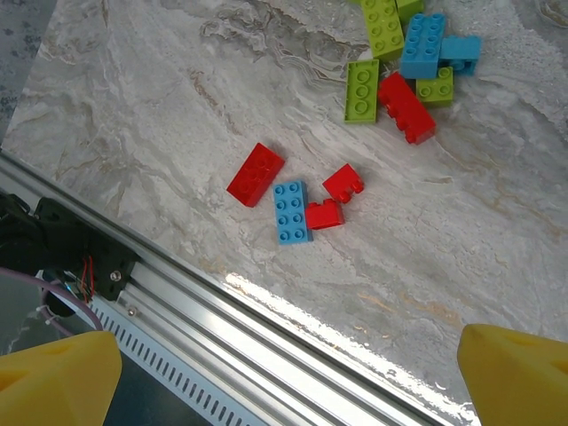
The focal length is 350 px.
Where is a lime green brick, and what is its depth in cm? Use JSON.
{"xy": [364, 71], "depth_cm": 35.0}
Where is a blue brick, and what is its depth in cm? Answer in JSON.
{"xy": [424, 33], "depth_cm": 31.7}
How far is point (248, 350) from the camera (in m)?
0.380
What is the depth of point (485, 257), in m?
0.307
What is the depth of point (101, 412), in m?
0.086
